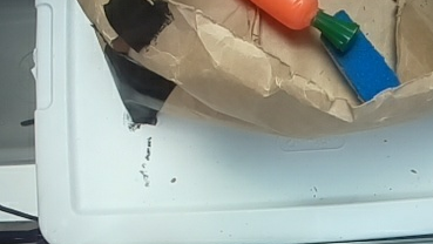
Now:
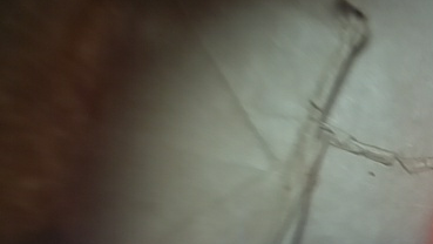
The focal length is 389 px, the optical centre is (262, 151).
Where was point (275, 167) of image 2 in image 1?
[239, 5]
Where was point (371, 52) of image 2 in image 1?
out of view
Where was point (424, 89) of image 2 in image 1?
out of view
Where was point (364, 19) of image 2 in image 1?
out of view
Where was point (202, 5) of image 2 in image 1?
out of view
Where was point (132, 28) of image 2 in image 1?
out of view
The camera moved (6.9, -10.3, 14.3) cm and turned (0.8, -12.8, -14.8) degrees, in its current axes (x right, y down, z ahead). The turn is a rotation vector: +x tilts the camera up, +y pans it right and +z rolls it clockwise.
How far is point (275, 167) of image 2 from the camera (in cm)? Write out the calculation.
Same point in image 1: (239, 5)
Lens distortion: small
With the camera's turn undone = (239, 5) rotated by (-0.8, 12.8, 14.8) degrees = (364, 18)
Disparity in y = 18 − 167 = -149 px
Pixels from centre = 18 − 151 = -133 px
Depth = (focal length × move down − pixels from centre × move ahead) ÷ disparity = (389 × (-10.3) − (-133) × 14.3) ÷ (-149) = (-4006.7 − (-1901.9)) ÷ (-149) = -2104.8 ÷ (-149) = 14.1 cm
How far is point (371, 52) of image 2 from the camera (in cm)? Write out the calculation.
Same point in image 1: out of view, so can't triangulate
Depth ≈ 13.4 cm
